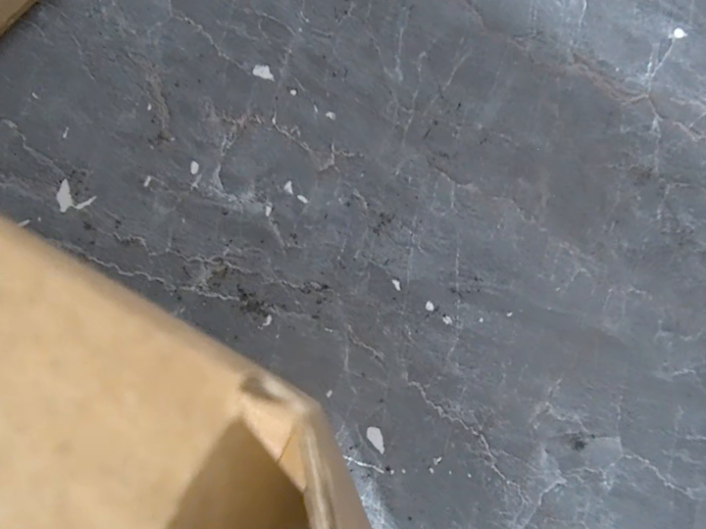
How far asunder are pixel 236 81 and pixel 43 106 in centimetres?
6.2

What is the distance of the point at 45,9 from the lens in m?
0.244

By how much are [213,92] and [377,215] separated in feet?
0.218

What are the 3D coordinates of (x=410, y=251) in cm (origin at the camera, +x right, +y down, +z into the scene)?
(2.0, -0.2, 23.2)

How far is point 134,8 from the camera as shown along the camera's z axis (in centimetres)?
24.5

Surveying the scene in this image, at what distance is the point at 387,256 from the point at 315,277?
1.02 inches

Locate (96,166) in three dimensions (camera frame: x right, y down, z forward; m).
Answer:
(-0.083, -0.027, 0.234)

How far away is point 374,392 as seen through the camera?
0.222m

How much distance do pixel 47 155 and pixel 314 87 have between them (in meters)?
0.089

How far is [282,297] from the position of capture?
228mm

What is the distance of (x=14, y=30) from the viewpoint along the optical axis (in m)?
0.242

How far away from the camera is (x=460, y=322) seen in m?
0.228

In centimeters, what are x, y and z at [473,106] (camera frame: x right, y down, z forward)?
(4.3, -5.0, 24.3)

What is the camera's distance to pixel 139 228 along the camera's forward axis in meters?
0.231

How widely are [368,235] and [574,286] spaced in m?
0.075

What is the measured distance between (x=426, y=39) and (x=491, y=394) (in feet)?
0.390

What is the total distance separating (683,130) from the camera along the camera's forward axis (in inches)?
9.60

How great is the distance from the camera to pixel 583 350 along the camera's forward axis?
22.7 centimetres
